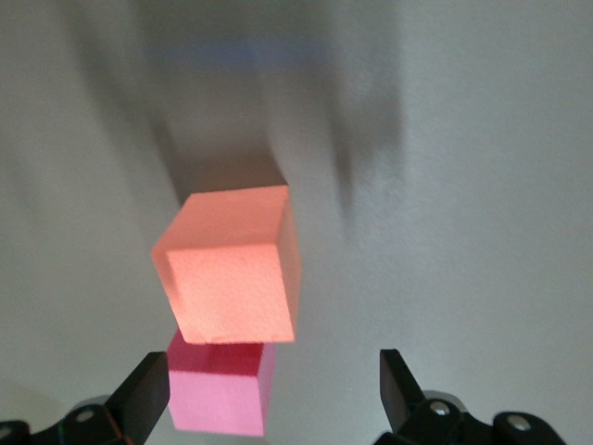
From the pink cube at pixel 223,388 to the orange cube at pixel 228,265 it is 92 mm.
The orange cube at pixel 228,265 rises 62 mm from the table.
